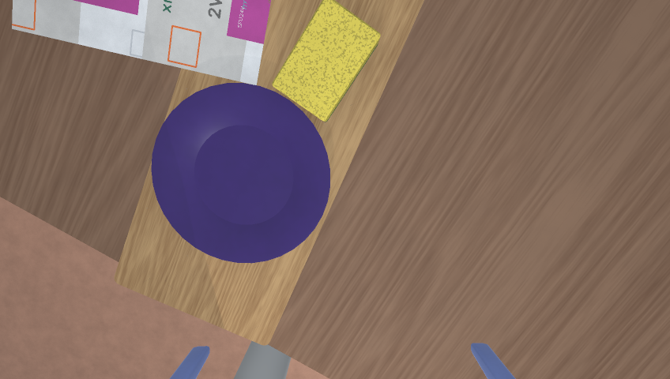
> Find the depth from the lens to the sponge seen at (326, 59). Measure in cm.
31.7 cm.
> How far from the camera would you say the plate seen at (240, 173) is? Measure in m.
0.371 m.
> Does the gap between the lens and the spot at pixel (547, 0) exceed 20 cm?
Yes.
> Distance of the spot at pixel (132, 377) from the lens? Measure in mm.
1312 mm.
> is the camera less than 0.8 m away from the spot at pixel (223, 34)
Yes.
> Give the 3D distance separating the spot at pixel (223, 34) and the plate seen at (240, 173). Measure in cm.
16.1 cm.
